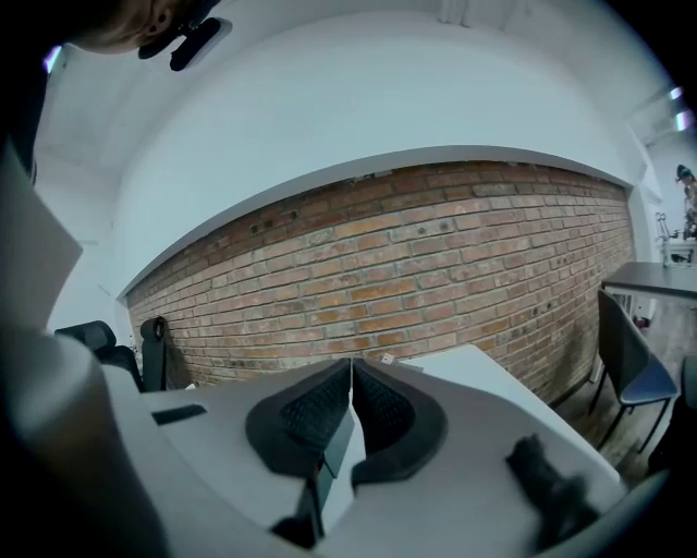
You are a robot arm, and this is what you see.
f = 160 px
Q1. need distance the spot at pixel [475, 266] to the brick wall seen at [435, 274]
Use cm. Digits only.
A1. 16.5

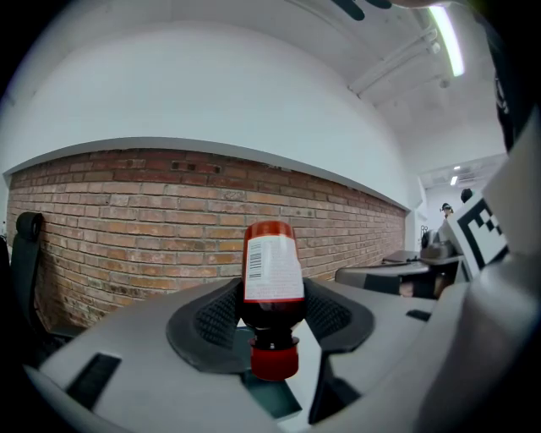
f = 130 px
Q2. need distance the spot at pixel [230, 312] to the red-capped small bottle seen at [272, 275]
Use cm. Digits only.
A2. 4.5

